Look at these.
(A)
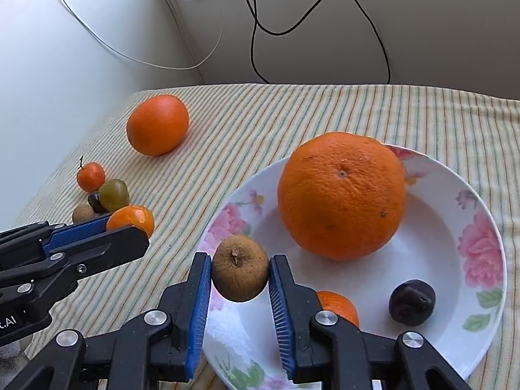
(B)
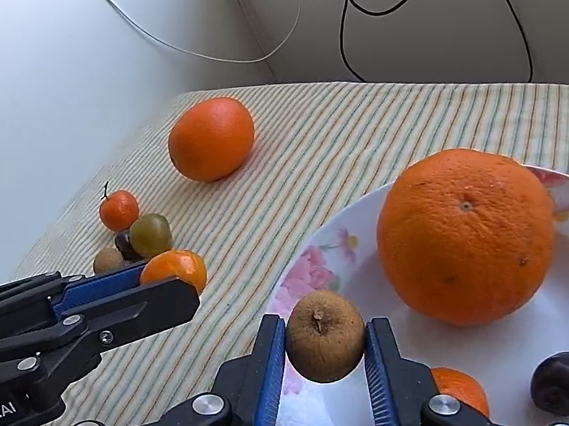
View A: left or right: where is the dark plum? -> Right
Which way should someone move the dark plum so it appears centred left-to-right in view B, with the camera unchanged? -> Left
